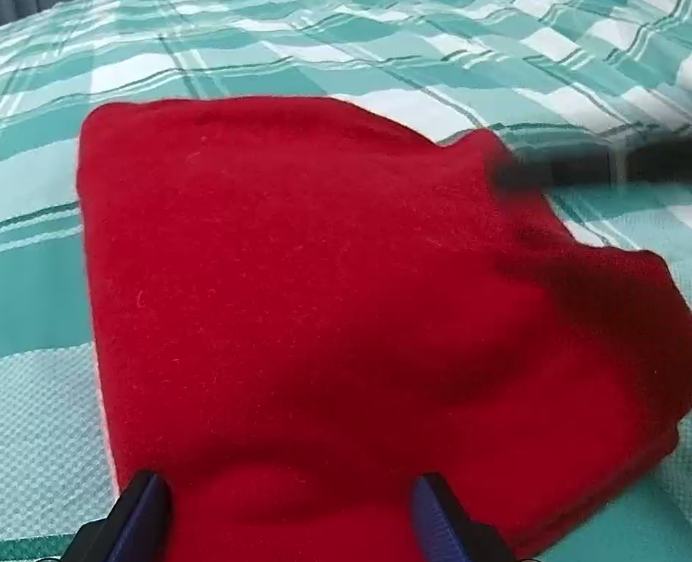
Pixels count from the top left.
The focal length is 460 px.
What's the camera's distance to the spot at pixel <110, 431> (millimeters)? Tell me briefly.
I'd estimate 104 mm.
How far from the camera would you say the spot at pixel <451, 456> is (millimeters)? Tell me briefly.
Its depth is about 110 mm.
What is the distance between the spot at pixel <451, 456> and the spot at pixel <110, 431>, measured point to point (millimeters)? Tell me briefly.
About 91 mm apart.
Which is the more distant of the spot at pixel <309, 170> and the spot at pixel <446, 110>? Tell me briefly.
Looks like the spot at pixel <446, 110>.
Range to the spot at pixel <434, 100> (millimeters)? Tell me briefly.
Its depth is about 293 mm.
depth from camera for the spot at pixel <457, 403>
I need it in millimeters. Tell me briefly.
Roughly 119 mm from the viewpoint.
How far off is the spot at pixel <434, 100> from the spot at pixel <457, 403> (millimeters)? Tell me briefly.
Looks like 237 mm.
